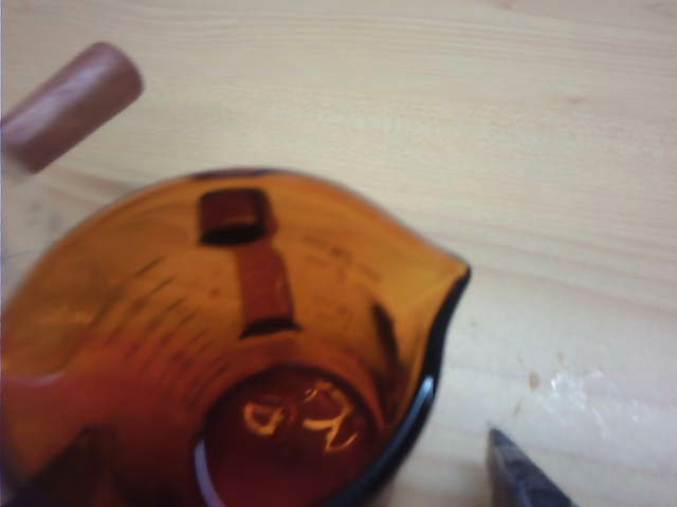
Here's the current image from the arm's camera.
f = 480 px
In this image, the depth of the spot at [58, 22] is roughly 10.0 in.
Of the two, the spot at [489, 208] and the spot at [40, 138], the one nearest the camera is the spot at [40, 138].
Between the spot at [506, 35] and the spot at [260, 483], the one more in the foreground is the spot at [260, 483].
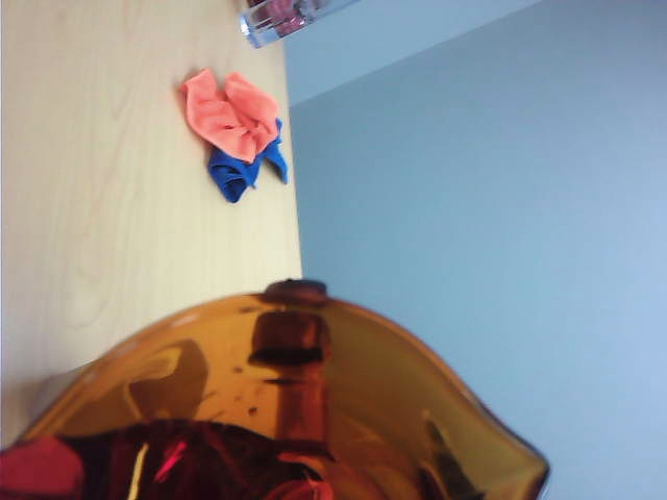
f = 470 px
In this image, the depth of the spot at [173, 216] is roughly 19.6 in.
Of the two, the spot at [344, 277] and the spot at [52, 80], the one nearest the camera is the spot at [52, 80].
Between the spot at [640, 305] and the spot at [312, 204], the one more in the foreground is the spot at [640, 305].
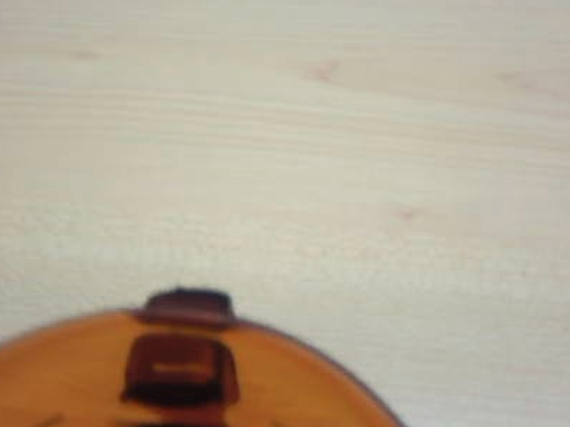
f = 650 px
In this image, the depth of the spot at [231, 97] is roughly 9.2 in.
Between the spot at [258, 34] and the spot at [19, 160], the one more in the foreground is the spot at [19, 160].
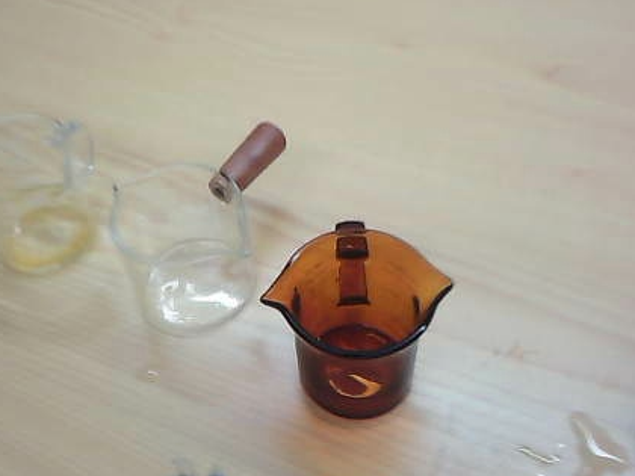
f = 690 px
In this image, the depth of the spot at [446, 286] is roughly 10.3 in.
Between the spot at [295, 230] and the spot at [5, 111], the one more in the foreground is the spot at [295, 230].
